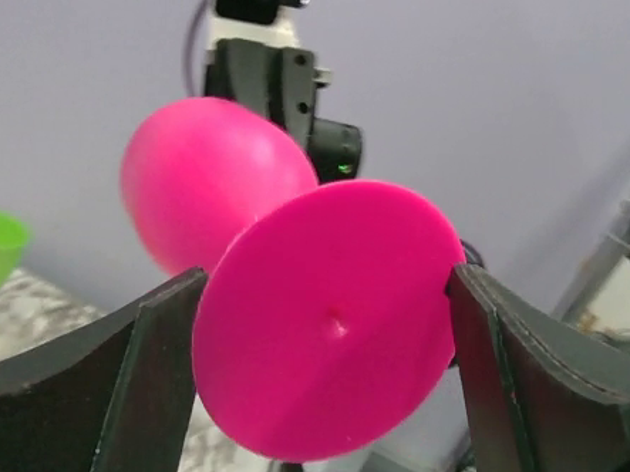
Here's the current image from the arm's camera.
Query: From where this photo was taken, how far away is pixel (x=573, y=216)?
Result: 32.1in
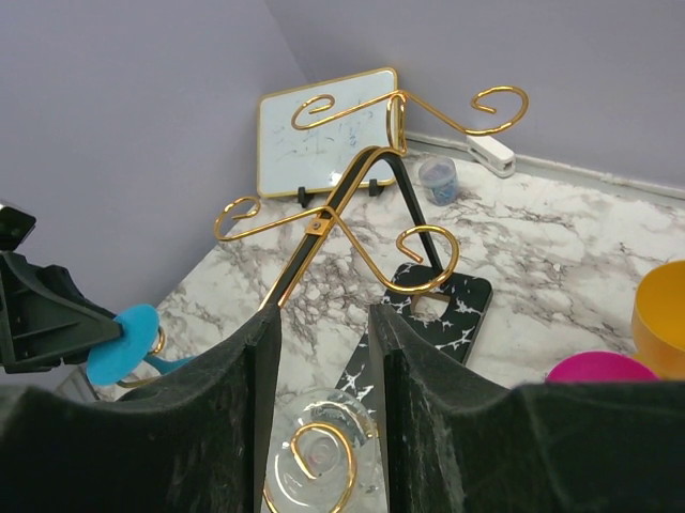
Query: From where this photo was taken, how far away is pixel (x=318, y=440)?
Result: 21.0in
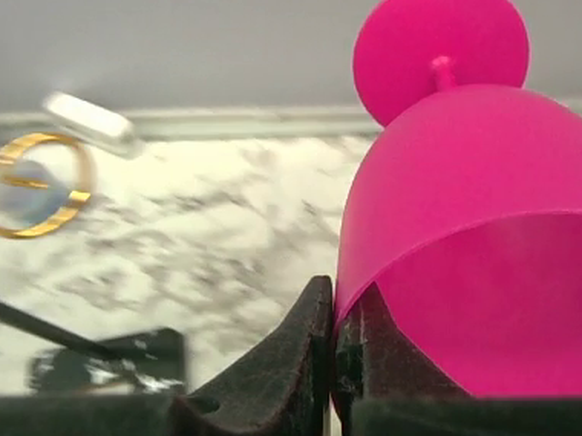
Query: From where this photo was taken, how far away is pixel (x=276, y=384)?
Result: 3.3in
